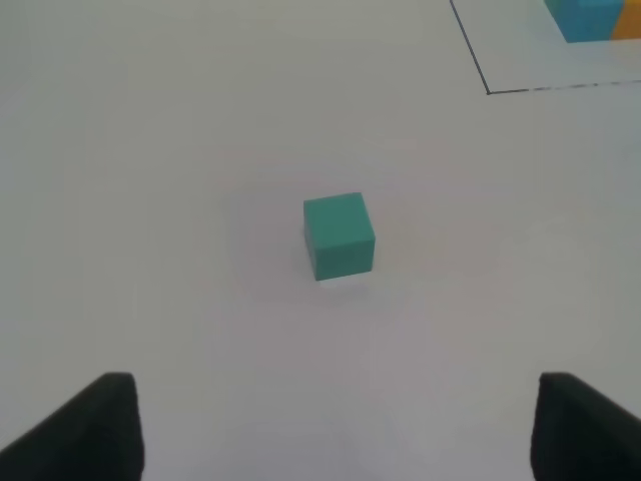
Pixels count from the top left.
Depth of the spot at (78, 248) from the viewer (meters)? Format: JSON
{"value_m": 0.415}
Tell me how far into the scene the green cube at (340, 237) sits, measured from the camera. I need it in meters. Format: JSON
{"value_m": 0.381}
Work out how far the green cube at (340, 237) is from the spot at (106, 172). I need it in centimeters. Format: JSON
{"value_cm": 19.5}
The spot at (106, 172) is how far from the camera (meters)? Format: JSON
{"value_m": 0.457}
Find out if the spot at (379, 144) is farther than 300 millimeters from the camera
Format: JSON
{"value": true}
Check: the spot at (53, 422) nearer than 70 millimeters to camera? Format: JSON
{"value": false}
